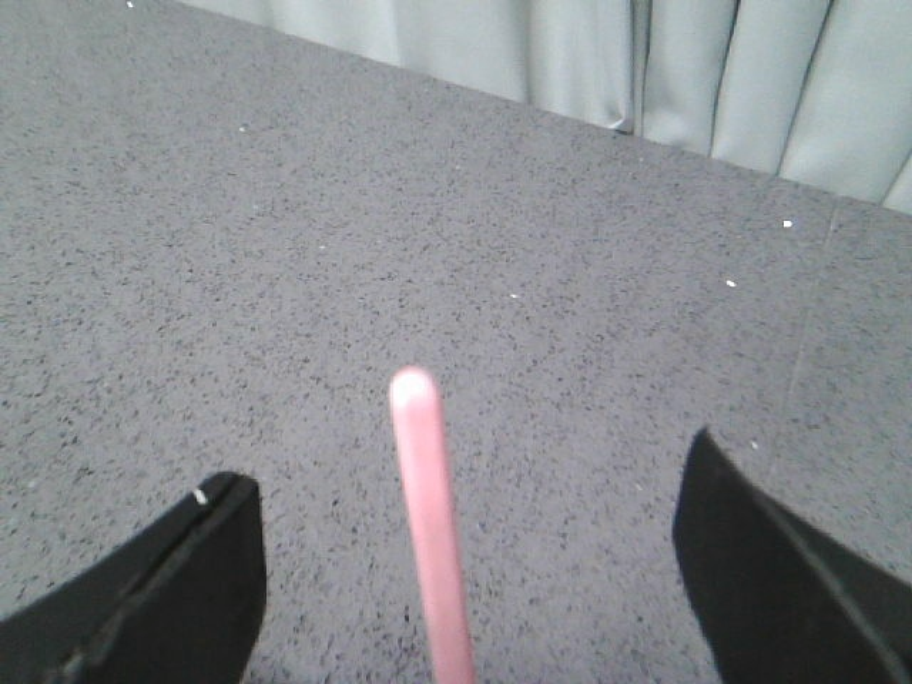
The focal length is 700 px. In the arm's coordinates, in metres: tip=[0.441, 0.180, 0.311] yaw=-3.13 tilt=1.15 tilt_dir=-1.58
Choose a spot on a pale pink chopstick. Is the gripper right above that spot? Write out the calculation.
Pale pink chopstick: at (428, 498)
Going straight down, the gripper lands at: (469, 518)
Error right in the picture ≈ -0.006 m
Error up in the picture ≈ -0.001 m
Picture right, in the arm's axes = (cos(yaw), sin(yaw)) = (cos(-3.13), sin(-3.13)) = (-1.000, -0.012)
Picture up, in the arm's axes = (-sin(yaw), cos(yaw)) = (0.012, -1.000)
Move = error right · picture right + error up · picture up = -0.006 · (-1.000, -0.012) + (-0.001) · (0.012, -1.000) = (0.006, 0.001) m
Goal = tip + move = (0.441, 0.180) + (0.006, 0.001) = (0.447, 0.181) m
Distance to move = √(0.006² + 0.001²) = 0.006 m
Lined up (within 0.02 m)? 0.006 < 0.02, so yes
